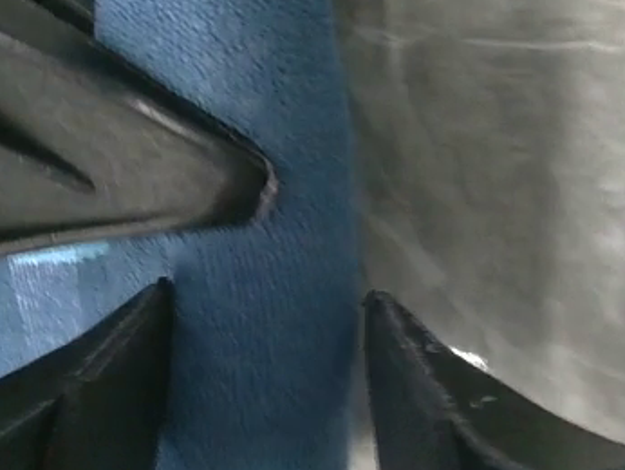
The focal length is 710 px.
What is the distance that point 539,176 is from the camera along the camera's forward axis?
0.480 feet

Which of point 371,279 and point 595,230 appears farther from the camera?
point 371,279

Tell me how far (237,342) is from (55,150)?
50 mm

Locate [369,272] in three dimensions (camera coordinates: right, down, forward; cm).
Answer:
(1.3, 0.9, 16.5)

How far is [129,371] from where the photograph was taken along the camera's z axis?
11.0cm

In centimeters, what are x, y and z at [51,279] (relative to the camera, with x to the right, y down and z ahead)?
(-7.0, 1.2, 18.8)

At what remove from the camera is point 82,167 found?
13.0cm

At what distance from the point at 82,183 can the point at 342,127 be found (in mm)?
51

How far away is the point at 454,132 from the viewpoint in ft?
0.492

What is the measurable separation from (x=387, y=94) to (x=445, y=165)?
0.020 meters

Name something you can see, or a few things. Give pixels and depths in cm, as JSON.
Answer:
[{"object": "blue towel", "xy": [264, 143], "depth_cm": 12.8}]

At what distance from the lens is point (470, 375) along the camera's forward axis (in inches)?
3.86

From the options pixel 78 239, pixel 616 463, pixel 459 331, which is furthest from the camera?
pixel 459 331

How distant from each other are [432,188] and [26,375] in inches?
3.67

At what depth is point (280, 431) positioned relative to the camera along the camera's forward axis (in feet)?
0.456

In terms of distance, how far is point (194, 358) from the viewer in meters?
0.138

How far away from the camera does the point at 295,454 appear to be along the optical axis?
0.141m
